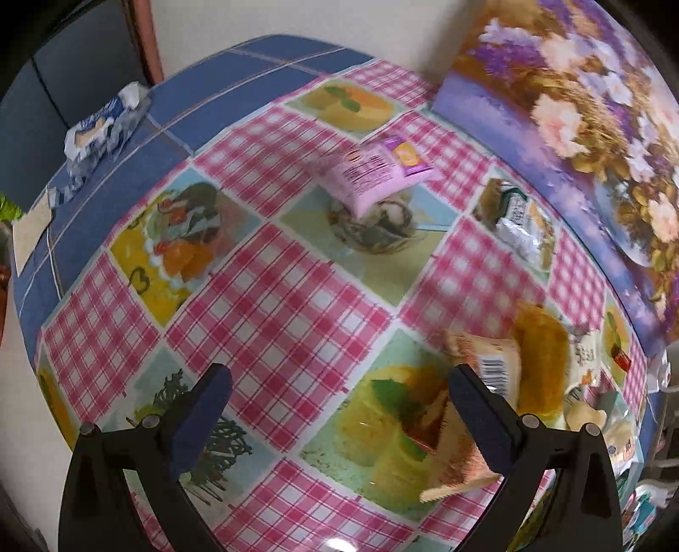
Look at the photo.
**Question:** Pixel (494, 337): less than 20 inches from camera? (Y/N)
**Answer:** Y

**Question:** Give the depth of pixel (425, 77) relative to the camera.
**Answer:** 12.3 inches

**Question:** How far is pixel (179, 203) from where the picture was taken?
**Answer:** 7.8 inches

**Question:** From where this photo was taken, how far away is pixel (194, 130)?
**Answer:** 9.2 inches

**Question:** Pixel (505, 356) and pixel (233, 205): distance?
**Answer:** 9.0 inches

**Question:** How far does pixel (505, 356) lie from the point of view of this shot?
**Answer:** 4.7 inches

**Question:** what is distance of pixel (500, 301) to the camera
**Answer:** 7.8 inches

